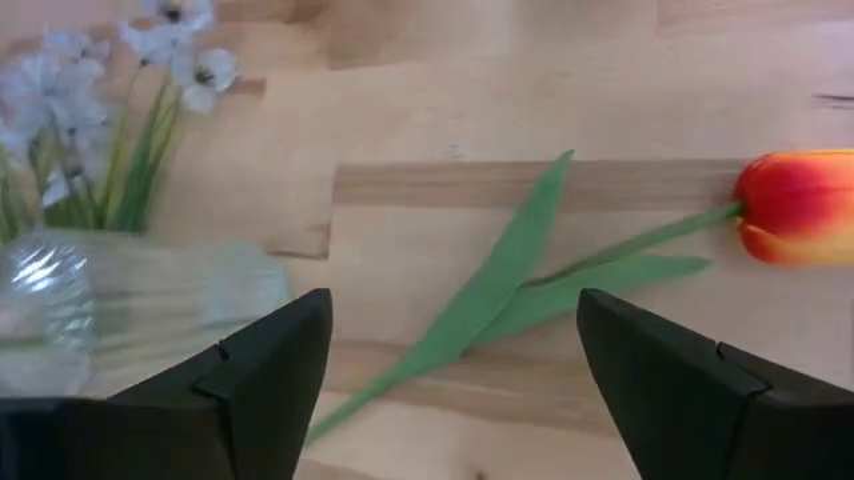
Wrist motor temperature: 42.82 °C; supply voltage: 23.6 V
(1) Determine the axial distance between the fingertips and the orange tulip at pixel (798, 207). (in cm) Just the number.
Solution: 2.3
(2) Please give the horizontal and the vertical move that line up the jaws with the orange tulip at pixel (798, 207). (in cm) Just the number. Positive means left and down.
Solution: -9.7, -2.0
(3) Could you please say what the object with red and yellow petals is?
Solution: It is a tulip, probably an artificial one.
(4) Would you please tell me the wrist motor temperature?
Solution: The wrist motor temperature is 42.82 °C.
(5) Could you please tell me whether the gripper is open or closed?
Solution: The gripper is open.
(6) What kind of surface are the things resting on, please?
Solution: A light wooden surface
